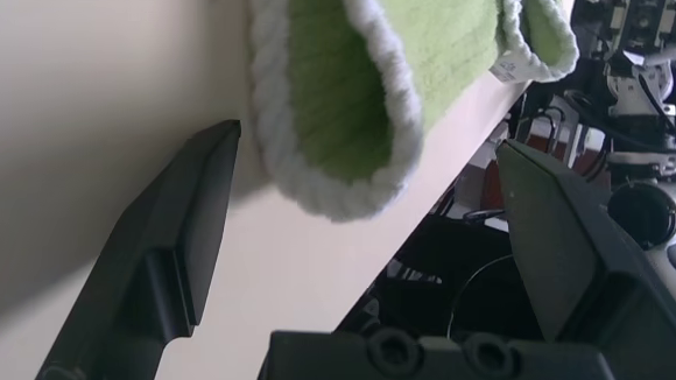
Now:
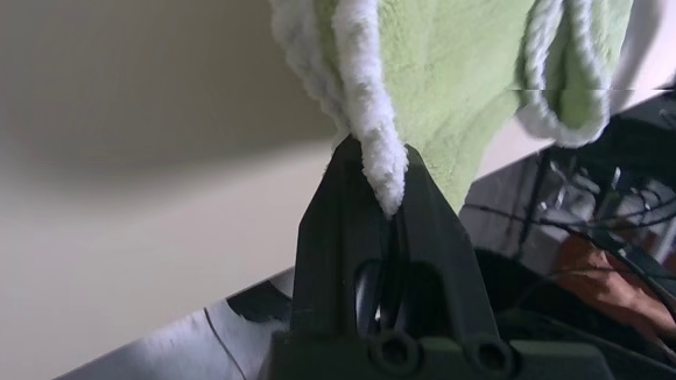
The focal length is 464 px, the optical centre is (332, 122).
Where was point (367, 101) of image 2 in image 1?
moved
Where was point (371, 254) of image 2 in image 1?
on the gripper
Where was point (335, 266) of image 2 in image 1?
on the gripper
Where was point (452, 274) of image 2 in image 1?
on the gripper
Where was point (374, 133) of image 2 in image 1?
moved
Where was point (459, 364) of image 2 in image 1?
on the gripper
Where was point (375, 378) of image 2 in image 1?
on the gripper
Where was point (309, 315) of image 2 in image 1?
on the gripper
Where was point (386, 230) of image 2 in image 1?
on the gripper
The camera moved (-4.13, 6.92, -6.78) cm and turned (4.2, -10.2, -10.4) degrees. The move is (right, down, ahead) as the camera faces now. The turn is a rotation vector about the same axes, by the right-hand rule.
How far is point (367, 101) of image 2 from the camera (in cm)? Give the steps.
Match in image 1: it moved, so can't triangulate
Estimated depth ~ 10.2 cm
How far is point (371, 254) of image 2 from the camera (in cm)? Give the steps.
Match in image 1: it moves with the camera, so can't triangulate
Estimated depth ~ 8.1 cm
